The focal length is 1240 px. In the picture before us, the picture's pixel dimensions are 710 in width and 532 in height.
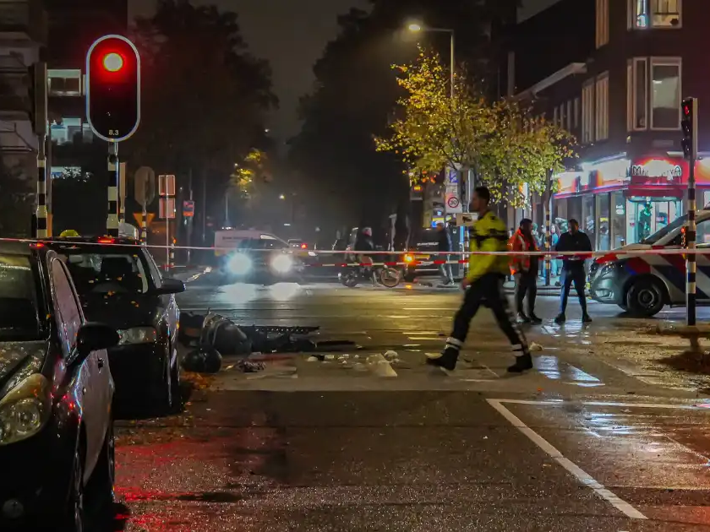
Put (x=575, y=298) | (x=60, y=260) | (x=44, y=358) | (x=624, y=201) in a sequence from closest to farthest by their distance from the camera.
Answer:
(x=44, y=358) → (x=60, y=260) → (x=575, y=298) → (x=624, y=201)

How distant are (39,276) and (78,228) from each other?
158ft

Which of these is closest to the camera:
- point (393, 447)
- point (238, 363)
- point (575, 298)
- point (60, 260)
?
point (60, 260)

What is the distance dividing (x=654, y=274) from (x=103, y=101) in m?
10.7

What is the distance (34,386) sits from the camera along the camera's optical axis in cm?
545

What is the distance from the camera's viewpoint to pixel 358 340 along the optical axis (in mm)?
17010

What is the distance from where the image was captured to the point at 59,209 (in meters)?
52.2

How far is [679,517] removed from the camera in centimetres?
667

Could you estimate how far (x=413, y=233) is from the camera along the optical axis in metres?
52.1

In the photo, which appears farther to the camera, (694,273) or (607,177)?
(607,177)

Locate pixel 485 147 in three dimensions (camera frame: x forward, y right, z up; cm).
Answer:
(3981, 421, 383)

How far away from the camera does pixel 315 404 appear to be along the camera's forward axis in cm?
1087

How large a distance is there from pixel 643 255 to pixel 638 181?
57.1 feet

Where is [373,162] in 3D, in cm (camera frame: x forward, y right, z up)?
(6445, 95, 539)

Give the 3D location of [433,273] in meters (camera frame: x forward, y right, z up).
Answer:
(37.16, 2.35, -0.22)

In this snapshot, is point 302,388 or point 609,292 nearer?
point 302,388

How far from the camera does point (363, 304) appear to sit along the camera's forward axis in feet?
84.3

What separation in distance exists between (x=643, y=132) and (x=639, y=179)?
1476 mm

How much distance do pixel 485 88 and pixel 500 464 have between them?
52742 mm

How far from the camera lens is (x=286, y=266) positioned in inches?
1410

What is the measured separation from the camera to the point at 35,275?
650cm

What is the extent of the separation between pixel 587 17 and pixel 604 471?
42137 millimetres

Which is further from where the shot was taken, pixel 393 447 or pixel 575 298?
pixel 575 298
